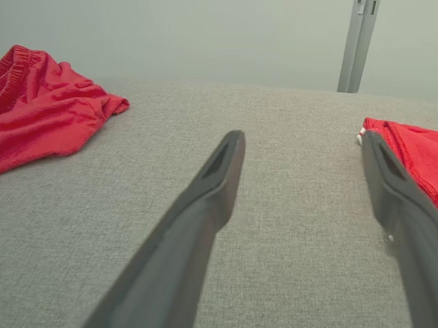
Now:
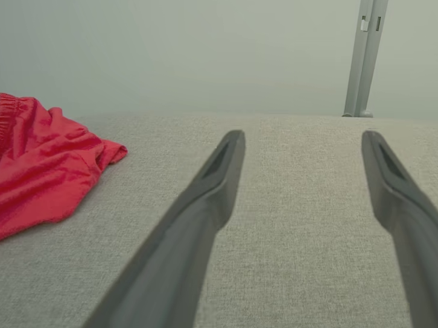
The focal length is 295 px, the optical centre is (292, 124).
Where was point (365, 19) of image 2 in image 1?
[360, 2]
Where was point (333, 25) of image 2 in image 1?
[330, 5]
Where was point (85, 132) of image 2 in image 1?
[92, 84]
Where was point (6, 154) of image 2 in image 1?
[20, 99]
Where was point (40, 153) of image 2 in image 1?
[52, 97]
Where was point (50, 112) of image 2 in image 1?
[60, 65]
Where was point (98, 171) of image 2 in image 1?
[103, 118]
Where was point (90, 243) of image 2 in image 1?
[95, 173]
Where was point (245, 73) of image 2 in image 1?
[243, 49]
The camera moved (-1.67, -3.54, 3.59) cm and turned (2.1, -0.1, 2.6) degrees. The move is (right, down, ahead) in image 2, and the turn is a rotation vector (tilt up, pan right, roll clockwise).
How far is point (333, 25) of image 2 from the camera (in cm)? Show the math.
In image 1: (330, 5)
Lens distortion: small
Corrected for the turn = (330, 5) rotated by (-2.1, 0.1, -2.6) degrees = (325, 16)
Shift in y = 16 - 25 = -9 px, too small to triangulate
Estimated depth: about 73.0 cm
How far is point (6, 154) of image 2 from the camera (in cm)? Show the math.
In image 1: (20, 99)
Lens distortion: too large to triangulate
Estimated depth: about 30.2 cm
